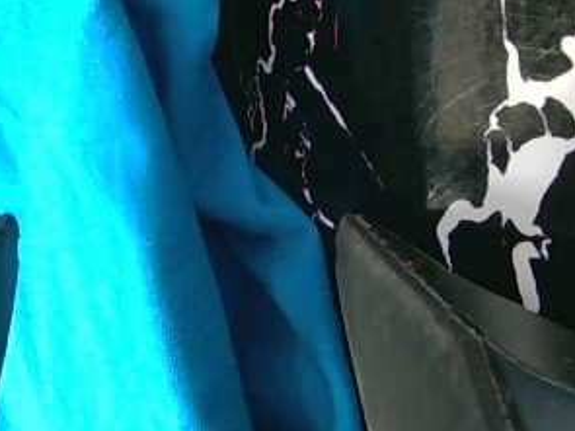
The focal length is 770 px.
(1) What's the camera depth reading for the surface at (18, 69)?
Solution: ~16.9 cm
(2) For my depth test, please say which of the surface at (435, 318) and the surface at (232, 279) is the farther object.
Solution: the surface at (232, 279)
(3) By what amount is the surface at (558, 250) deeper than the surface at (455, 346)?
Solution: ~2.8 cm
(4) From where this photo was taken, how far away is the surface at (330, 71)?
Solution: ~15.5 cm
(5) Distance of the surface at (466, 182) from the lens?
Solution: ~13.2 cm
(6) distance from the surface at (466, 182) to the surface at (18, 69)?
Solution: ~10.3 cm
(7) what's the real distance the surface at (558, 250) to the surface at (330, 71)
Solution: ~5.8 cm
